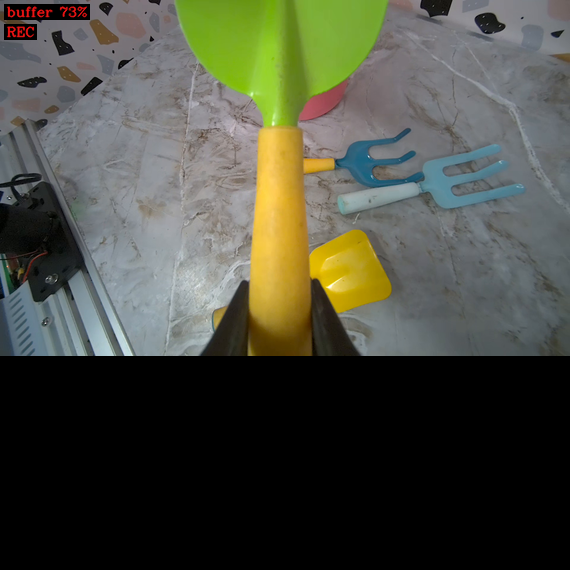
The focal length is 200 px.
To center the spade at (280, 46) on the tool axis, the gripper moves 0.001 metres to the left and 0.096 metres up.
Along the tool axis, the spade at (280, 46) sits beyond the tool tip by 0.032 metres.
